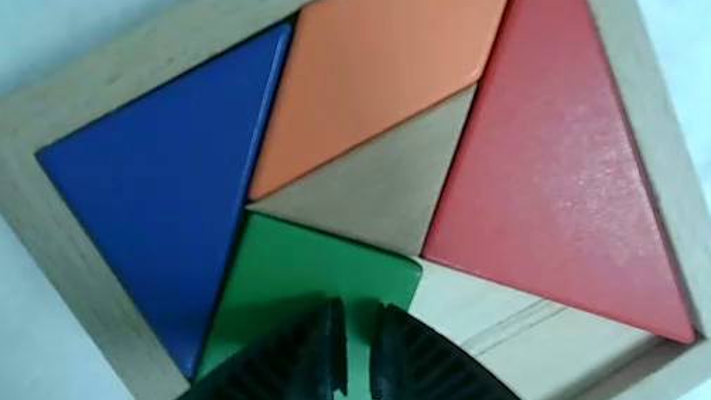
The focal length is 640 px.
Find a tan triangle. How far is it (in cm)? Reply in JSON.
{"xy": [375, 195], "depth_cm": 12.1}
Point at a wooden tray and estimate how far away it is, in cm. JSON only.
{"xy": [594, 375], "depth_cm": 14.8}
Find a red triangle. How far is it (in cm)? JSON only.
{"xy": [547, 215], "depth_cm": 13.0}
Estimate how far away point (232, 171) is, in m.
0.114
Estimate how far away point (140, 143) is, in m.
0.110
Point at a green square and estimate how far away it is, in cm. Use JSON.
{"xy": [290, 266], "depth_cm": 11.9}
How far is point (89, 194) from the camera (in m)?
0.110
